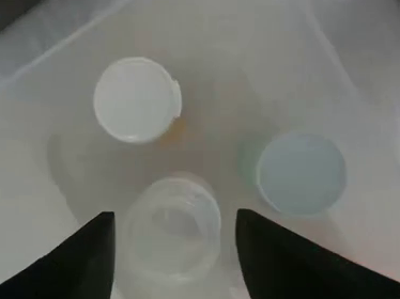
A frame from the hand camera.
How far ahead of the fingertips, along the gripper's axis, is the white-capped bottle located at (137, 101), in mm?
approx. 16 mm

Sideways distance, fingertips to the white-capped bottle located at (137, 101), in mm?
15 mm left

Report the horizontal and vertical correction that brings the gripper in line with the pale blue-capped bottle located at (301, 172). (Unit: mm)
35 mm right, then 18 mm up

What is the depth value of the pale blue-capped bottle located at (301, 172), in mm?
approx. 104 mm

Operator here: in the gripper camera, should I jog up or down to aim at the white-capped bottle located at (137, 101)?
up

